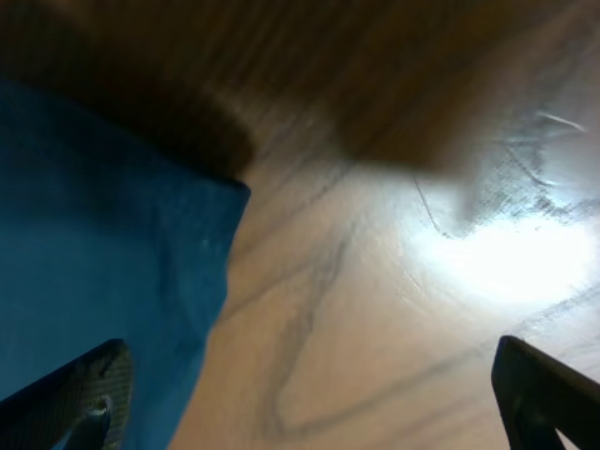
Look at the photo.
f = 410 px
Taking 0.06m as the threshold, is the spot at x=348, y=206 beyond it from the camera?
yes
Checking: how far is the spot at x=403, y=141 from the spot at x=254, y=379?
0.112m
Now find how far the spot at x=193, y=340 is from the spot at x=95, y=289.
0.040m
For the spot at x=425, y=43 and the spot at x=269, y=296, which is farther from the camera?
the spot at x=269, y=296
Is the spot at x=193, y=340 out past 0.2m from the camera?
no
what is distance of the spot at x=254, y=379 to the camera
0.165m
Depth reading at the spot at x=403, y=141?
0.107m
